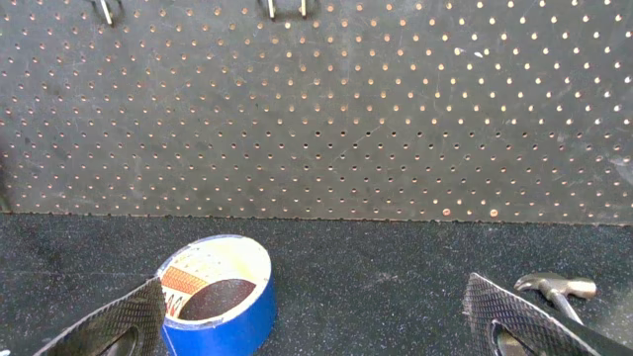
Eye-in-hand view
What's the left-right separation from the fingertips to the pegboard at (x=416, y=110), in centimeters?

right: 9.3 cm

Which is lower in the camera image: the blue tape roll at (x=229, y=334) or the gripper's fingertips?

the blue tape roll at (x=229, y=334)

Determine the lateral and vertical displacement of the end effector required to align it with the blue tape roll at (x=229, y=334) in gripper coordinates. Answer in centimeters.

left: 5.9 cm, down: 12.1 cm

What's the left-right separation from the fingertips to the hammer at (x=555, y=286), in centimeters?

right: 19.6 cm

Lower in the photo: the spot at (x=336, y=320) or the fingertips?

the spot at (x=336, y=320)

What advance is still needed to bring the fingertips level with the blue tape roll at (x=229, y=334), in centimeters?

approximately 6.9 cm

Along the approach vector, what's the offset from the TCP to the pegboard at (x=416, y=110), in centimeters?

approximately 23.4 cm

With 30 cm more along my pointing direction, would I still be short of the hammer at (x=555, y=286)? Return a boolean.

false

